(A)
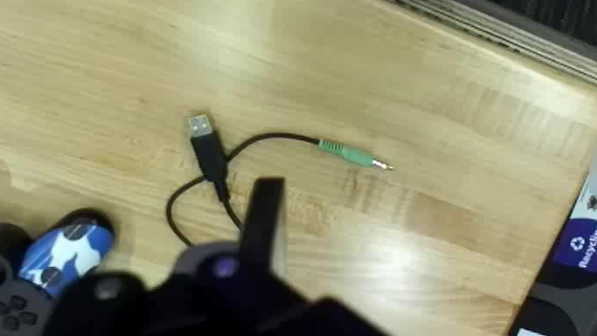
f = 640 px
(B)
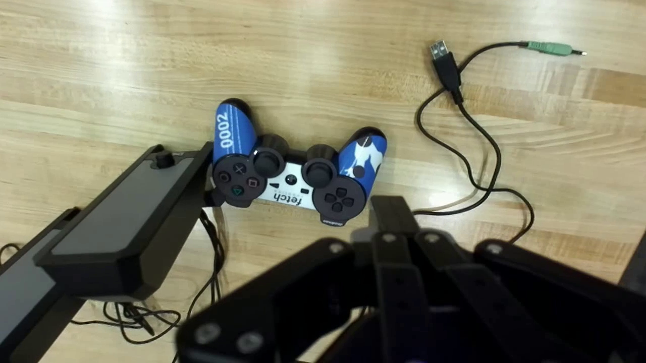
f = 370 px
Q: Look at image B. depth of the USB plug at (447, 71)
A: 0.307 m
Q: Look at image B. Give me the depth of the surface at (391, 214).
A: 0.147 m
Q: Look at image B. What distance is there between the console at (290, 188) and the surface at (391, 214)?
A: 0.184 m
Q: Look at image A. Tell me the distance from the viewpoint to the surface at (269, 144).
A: 0.400 m
